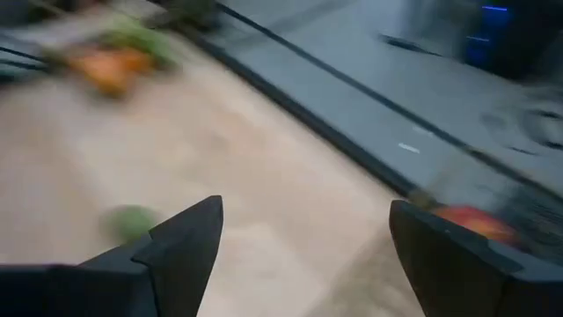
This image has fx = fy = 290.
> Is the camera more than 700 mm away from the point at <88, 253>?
No
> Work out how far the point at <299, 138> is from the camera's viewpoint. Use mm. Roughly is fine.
447 mm
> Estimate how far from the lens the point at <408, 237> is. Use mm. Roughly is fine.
93 mm
